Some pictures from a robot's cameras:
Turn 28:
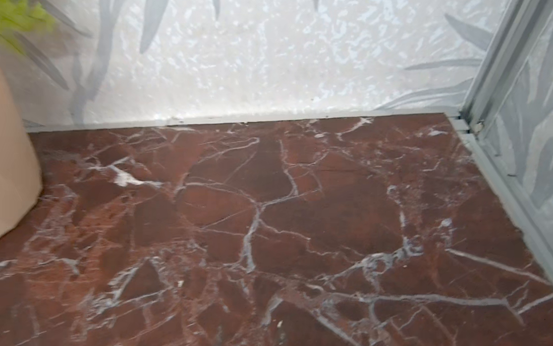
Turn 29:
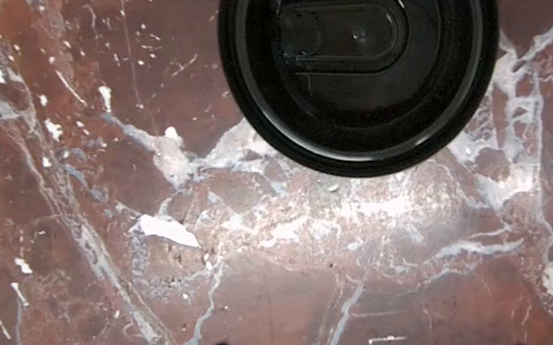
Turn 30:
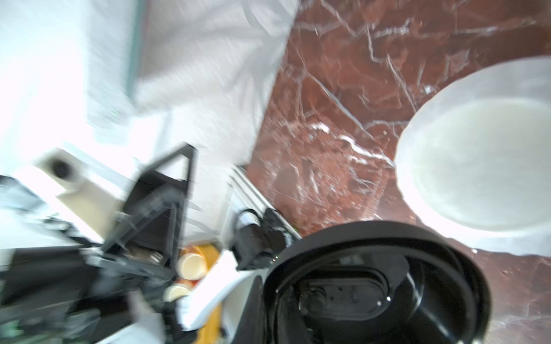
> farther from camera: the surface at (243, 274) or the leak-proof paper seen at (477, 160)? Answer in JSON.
{"result": "surface at (243, 274)"}
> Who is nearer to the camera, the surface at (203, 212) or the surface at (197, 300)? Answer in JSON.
{"result": "surface at (197, 300)"}
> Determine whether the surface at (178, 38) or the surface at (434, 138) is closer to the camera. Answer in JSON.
{"result": "surface at (434, 138)"}
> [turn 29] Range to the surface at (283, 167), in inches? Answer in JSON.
{"result_in": 7.5}
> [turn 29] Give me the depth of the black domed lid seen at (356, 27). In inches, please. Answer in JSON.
{"result_in": 6.1}
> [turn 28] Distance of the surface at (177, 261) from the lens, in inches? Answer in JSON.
{"result_in": 13.5}
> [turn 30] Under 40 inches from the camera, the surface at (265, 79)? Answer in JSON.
{"result": true}
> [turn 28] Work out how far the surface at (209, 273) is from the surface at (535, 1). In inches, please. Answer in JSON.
{"result_in": 18.5}
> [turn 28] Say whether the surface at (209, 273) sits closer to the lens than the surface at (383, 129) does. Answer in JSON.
{"result": true}
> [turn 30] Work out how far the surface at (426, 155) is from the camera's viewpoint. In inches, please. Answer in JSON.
{"result_in": 6.2}
